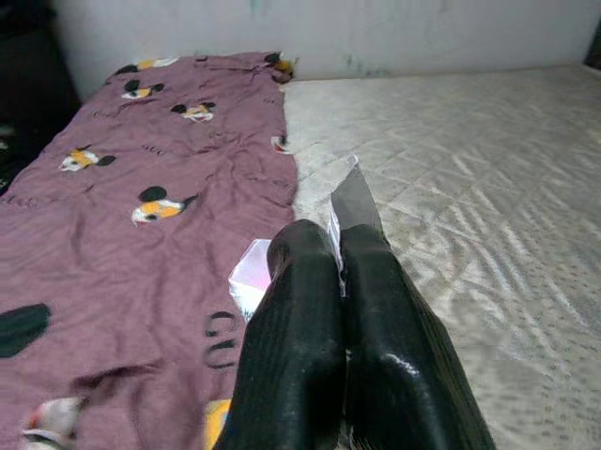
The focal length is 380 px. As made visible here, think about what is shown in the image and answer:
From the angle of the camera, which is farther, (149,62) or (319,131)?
(149,62)

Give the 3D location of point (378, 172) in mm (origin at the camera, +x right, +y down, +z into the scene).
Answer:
(169, -103, 816)

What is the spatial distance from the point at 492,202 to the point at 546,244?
12.6 centimetres

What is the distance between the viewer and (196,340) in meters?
0.476

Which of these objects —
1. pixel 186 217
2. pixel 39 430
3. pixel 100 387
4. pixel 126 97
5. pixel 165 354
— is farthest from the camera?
pixel 126 97

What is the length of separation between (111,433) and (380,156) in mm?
721

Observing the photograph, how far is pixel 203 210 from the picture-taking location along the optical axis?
2.298ft

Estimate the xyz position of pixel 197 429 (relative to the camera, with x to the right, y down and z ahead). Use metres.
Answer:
(-0.103, 0.211, 0.386)

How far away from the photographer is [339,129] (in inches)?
39.00

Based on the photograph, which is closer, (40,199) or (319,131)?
(40,199)

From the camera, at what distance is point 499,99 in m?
1.117

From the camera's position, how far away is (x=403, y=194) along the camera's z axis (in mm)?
751

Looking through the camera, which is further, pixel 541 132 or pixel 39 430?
pixel 541 132

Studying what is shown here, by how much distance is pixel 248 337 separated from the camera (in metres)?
0.066

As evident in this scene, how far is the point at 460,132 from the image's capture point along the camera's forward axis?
3.144 ft

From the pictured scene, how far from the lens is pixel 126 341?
474 mm

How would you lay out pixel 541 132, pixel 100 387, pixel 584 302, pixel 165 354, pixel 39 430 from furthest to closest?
pixel 541 132, pixel 584 302, pixel 165 354, pixel 100 387, pixel 39 430

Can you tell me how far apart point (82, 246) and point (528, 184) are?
2.763 ft

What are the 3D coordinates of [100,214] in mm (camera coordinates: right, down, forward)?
(-371, -13, 710)

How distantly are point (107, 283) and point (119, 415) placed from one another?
24.5 centimetres

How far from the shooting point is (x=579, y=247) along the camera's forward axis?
61.6 cm

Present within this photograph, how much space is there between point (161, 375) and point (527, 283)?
510 mm

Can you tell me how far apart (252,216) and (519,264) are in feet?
1.446
